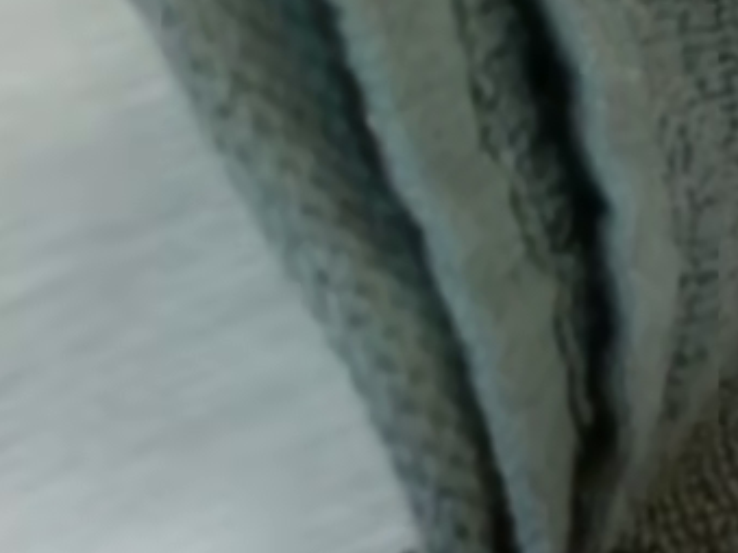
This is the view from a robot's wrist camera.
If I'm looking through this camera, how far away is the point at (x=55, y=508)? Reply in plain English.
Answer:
The estimated depth of the point at (x=55, y=508) from the camera is 0.149 metres.
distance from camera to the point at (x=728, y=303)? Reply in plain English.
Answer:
Along the camera's viewing axis, the point at (x=728, y=303) is 0.116 metres out.
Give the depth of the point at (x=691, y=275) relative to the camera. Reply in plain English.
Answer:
The point at (x=691, y=275) sits 0.114 metres from the camera.
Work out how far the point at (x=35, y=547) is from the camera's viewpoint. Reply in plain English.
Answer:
From where the picture was taken, the point at (x=35, y=547) is about 0.150 metres away.
